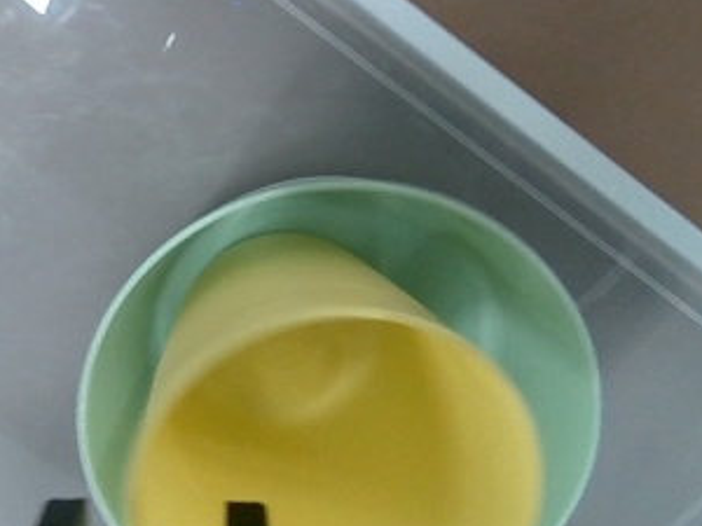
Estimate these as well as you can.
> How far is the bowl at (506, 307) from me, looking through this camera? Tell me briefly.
9.5 inches from the camera.
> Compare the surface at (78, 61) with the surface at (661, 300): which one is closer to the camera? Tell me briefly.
The surface at (78, 61) is closest.
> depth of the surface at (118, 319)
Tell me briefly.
8.8 inches from the camera.
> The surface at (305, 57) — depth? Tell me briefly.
8.7 inches.
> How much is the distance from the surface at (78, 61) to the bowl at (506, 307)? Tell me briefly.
Somewhere around 4.9 inches.
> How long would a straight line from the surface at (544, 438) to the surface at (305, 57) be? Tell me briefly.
It comes to 4.4 inches.
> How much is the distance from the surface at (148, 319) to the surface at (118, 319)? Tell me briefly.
My estimate is 0.6 inches.
